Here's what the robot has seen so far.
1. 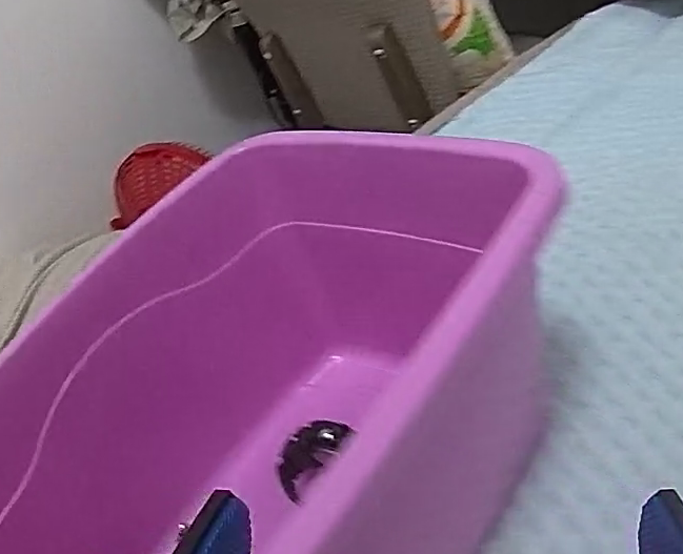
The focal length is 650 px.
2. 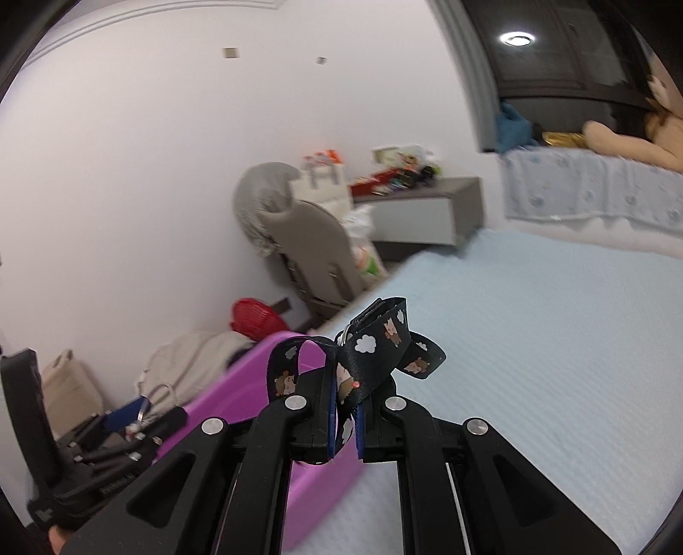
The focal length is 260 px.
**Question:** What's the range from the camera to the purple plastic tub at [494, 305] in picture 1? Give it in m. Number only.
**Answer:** 0.242

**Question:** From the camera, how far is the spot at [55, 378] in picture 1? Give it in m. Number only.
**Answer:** 0.361

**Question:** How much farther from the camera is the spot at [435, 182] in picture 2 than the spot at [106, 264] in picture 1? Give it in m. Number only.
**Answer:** 0.711

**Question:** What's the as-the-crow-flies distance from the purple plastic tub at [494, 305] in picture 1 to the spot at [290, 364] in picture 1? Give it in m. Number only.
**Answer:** 0.277

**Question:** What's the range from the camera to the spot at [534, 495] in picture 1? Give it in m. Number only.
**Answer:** 0.359

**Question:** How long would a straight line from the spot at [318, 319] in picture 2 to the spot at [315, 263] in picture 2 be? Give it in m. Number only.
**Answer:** 0.363

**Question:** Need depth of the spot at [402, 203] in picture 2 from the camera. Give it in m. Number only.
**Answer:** 0.969

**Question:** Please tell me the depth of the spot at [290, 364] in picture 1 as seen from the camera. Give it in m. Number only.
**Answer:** 0.495

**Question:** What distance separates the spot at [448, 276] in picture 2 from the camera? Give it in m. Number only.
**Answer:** 0.855

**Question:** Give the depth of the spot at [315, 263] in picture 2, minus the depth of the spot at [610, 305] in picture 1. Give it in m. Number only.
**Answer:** 0.580

